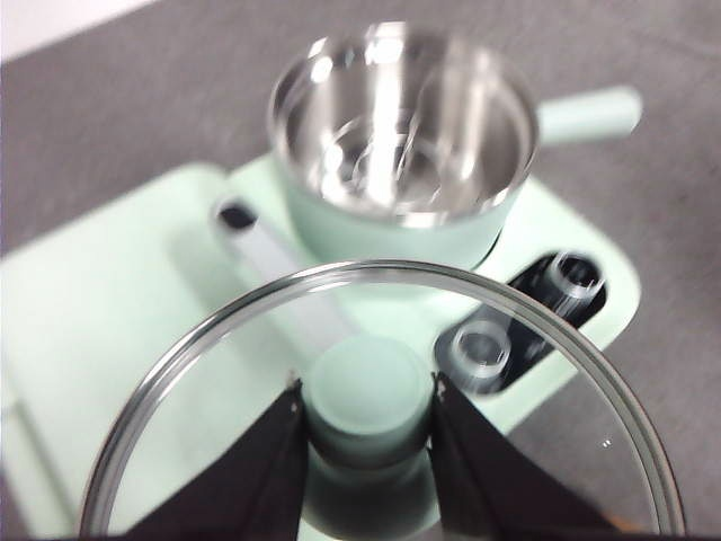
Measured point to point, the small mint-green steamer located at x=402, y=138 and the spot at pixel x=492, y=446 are 29.7 cm apart.
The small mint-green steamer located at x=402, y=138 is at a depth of 35.7 cm.
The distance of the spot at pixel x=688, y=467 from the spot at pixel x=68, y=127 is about 56.8 cm.
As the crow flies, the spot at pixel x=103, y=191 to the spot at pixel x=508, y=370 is 35.9 cm.
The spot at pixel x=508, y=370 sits 30.1 cm from the camera.
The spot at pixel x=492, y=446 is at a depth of 8.6 cm.
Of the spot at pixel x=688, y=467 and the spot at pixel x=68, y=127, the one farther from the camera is the spot at pixel x=68, y=127.
